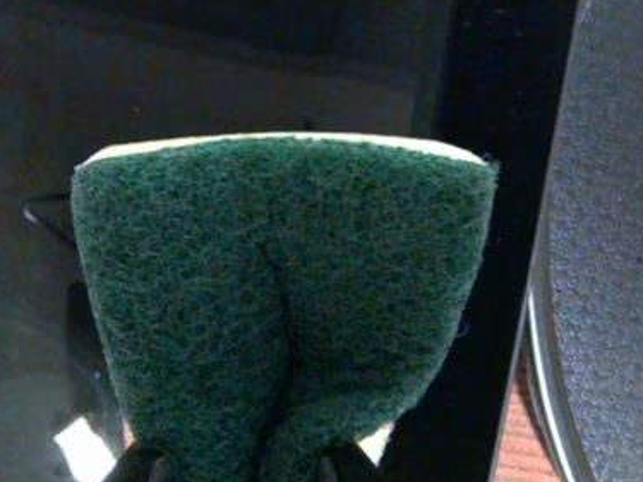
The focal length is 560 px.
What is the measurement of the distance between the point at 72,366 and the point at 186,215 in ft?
0.286

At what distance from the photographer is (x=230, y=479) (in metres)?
0.084

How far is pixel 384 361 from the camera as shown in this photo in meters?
0.089

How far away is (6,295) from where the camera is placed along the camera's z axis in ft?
0.443

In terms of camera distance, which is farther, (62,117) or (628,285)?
(628,285)

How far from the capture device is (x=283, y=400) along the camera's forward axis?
0.091 metres

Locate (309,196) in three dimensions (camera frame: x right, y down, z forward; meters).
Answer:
(-0.002, -0.006, 0.082)

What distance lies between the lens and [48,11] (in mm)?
133

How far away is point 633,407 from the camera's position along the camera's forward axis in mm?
188

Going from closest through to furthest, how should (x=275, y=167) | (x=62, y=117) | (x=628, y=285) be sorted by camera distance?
1. (x=275, y=167)
2. (x=62, y=117)
3. (x=628, y=285)

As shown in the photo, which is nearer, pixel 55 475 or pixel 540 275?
pixel 55 475

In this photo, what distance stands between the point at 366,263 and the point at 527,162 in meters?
0.077

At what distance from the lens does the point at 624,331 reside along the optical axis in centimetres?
18.6

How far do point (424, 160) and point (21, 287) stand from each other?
0.360 ft

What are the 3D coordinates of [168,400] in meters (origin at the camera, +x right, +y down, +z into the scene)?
(-0.023, 0.024, 0.082)

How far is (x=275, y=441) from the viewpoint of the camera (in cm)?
8.6

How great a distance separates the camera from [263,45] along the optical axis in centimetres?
14.9

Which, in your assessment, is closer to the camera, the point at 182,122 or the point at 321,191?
the point at 321,191

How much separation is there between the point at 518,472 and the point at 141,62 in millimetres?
166

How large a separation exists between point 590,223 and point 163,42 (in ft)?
0.443

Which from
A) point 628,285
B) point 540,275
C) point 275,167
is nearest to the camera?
point 275,167

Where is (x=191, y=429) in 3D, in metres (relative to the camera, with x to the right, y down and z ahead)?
(-0.020, 0.029, 0.083)

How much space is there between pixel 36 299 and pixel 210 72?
0.248 feet
